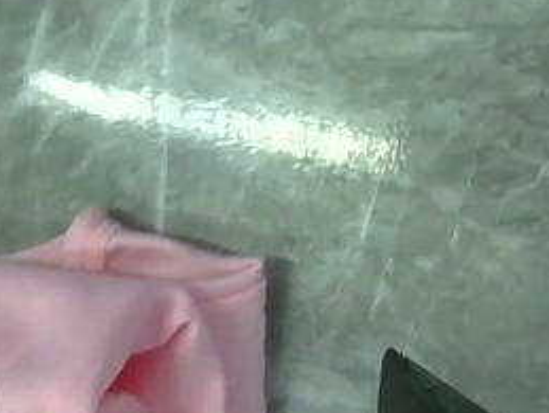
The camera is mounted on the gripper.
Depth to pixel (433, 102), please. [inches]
9.2 in, roughly.

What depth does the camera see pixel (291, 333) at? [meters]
Close to 0.246 m.

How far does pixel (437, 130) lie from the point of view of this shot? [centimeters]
That's 23.3 cm.

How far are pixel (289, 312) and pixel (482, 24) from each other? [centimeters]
Around 9.5 cm, point to point.

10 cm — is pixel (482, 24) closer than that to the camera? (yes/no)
no

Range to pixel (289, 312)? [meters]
Depth: 0.247 m.

